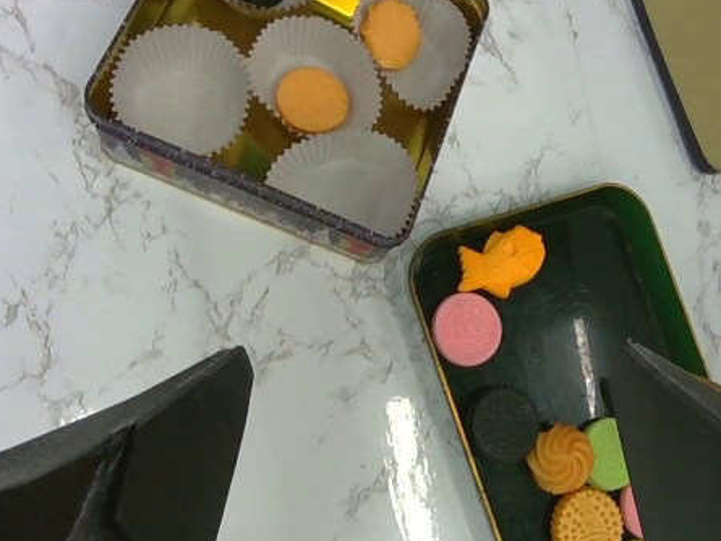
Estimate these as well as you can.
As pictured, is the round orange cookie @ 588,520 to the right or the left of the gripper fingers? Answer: Right
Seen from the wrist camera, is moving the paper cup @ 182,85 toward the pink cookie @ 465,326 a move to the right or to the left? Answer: Right
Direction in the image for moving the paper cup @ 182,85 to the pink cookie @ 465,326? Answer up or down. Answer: Down
